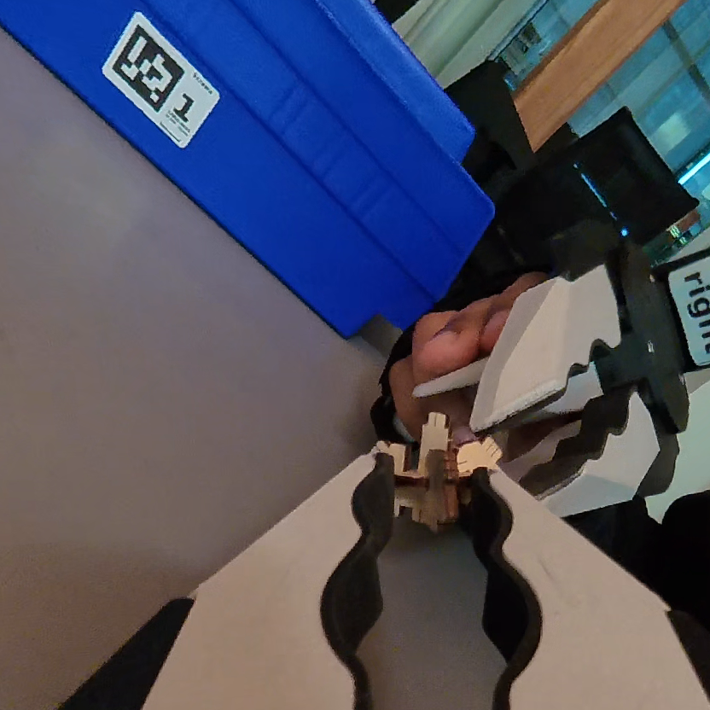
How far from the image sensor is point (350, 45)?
0.321 m

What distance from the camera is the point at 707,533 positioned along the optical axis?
341mm

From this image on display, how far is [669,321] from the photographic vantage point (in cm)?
27.1

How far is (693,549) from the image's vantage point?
33.6cm

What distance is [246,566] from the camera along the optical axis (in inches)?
3.93

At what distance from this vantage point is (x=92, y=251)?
0.904 feet

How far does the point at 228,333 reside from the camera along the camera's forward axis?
0.304 m

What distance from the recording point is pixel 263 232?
14.47 inches
